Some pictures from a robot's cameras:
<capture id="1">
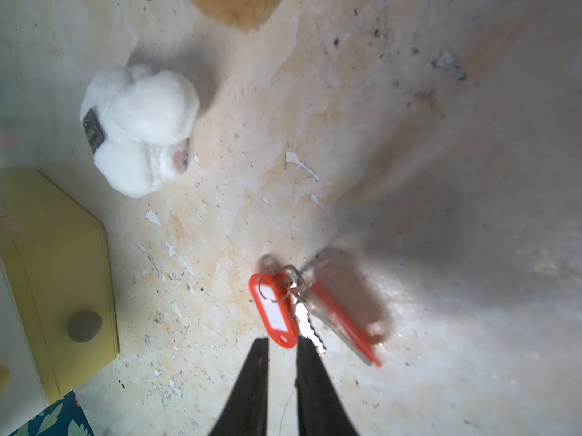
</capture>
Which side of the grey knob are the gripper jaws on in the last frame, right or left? right
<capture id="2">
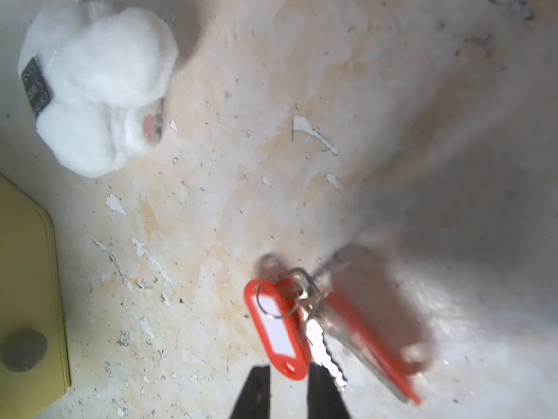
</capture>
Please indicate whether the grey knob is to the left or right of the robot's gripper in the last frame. left
